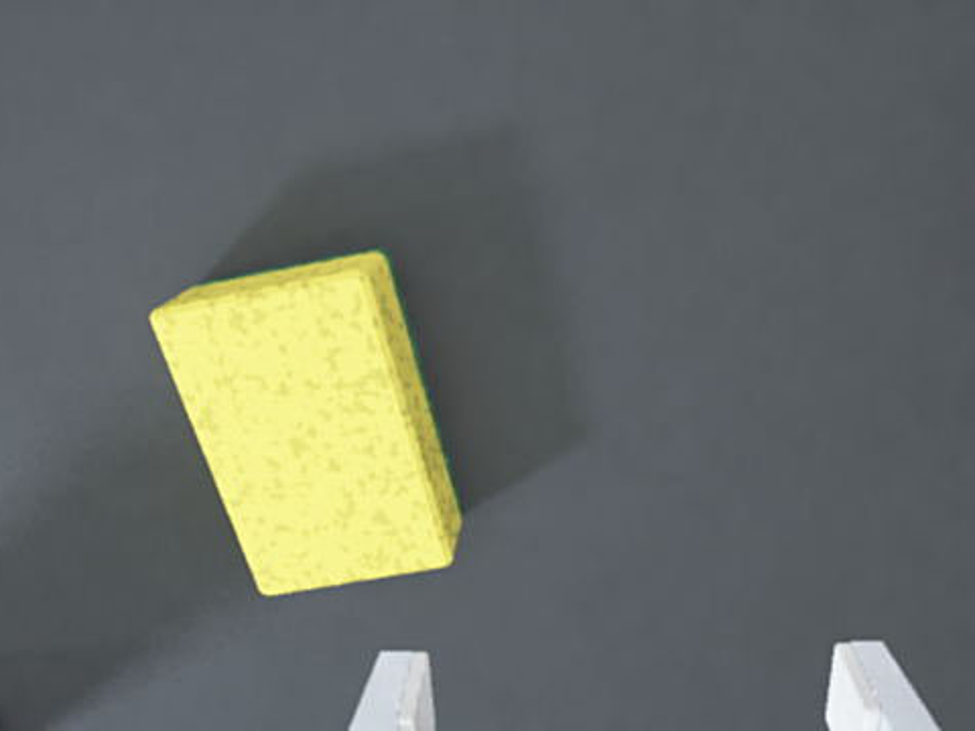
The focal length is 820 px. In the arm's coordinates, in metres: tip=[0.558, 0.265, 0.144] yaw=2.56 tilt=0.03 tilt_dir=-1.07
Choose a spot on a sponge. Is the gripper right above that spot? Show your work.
Sponge: at (315, 419)
Going straight down, the gripper lands at: (606, 357)
Offset right in the image ≈ -0.095 m
Offset up in the image ≈ -0.009 m
Image right, in the arm's axes = (cos(yaw), sin(yaw)) = (cos(2.56), sin(2.56)) = (-0.836, 0.549)
Image up, in the arm's axes = (-sin(yaw), cos(yaw)) = (-0.549, -0.836)
Move = offset right × image right + offset up × image up = -0.095 × (-0.836, 0.549) + (-0.009) × (-0.549, -0.836) = (0.084, -0.045) m
New position = tip + move = (0.558, 0.265) + (0.084, -0.045) = (0.642, 0.220) m
Distance to move = √(0.084² + (-0.045)²) = 0.095 m
Lined up (within 0.02 m)? 0.095 ≥ 0.02, so no
